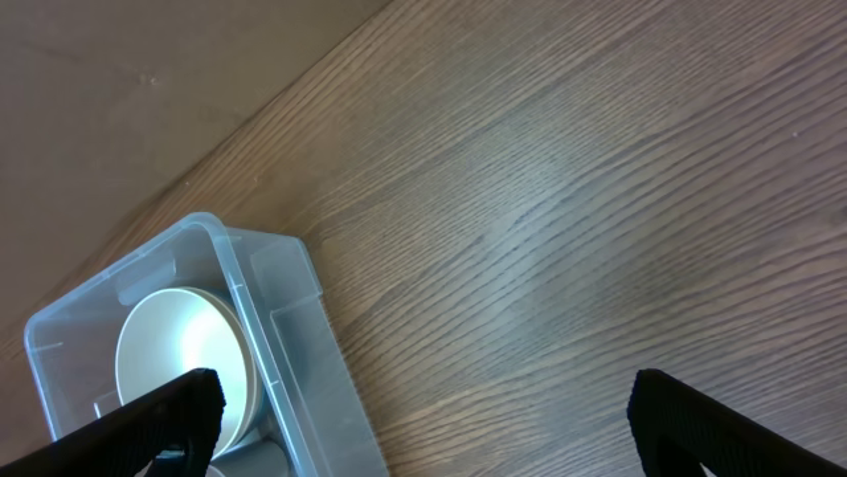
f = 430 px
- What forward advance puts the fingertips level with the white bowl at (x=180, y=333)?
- 0.287 m.
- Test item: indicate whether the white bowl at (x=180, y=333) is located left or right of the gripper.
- Left.
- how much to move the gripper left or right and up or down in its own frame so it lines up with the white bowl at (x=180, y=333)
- 0.250 m left, 0.203 m down.
